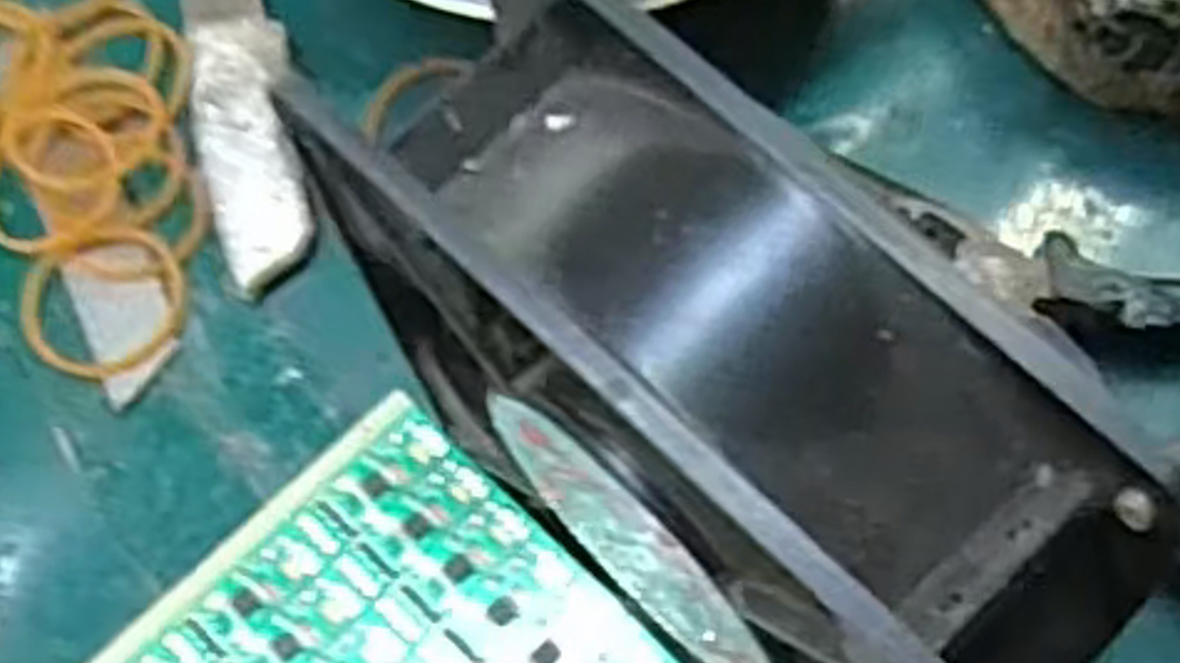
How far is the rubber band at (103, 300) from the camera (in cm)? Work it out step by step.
Endpoints: (124, 235), (124, 401)
Actual size ≈ 3.4 cm
Apparent size = 401 − 235 = 166 px
Focal length ≈ 1440 px
Distance from the camera = focal length × actual size / apparent size = 1440 × 3.4 / 166 = 29.5 cm
